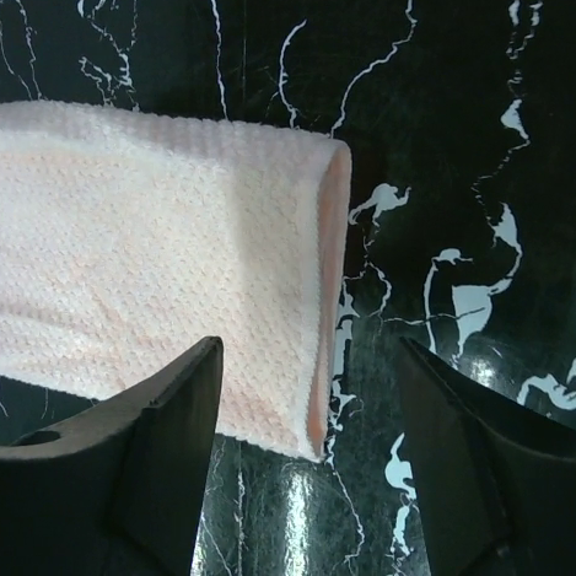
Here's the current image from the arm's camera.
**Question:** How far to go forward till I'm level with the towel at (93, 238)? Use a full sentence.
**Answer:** Moving straight along its axis, the tool tip reaches the level of the towel after 60 mm.

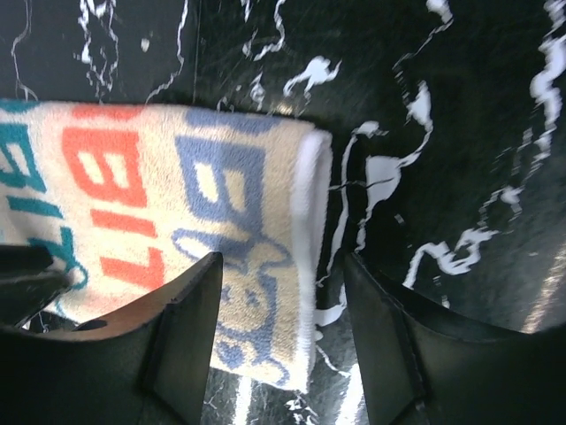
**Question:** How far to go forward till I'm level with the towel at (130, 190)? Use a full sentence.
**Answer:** Moving straight along its axis, the tool tip reaches the level of the towel after 27 mm.

